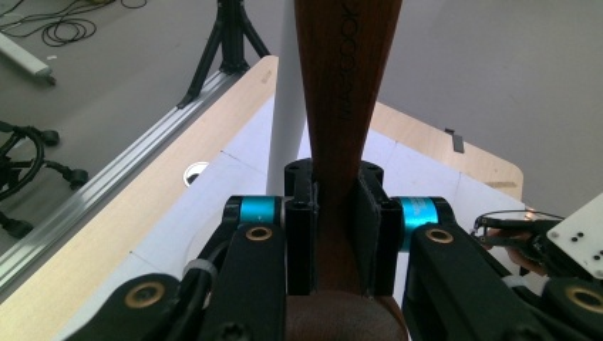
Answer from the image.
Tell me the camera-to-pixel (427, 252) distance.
6.8 centimeters

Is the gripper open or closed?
Closed around an object

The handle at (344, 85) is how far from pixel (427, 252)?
4.5 centimeters

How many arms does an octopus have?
Eight

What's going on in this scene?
A black robotic gripper with bright blue parts is holding a brown wooden utensil upright in the view. Below it is a light wood table partly covered with white sheets, with a metal rail along one side. A grey floor with cables and a wheeled chair base is visible beyond the table.

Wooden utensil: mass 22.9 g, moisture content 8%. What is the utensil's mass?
22.9 g

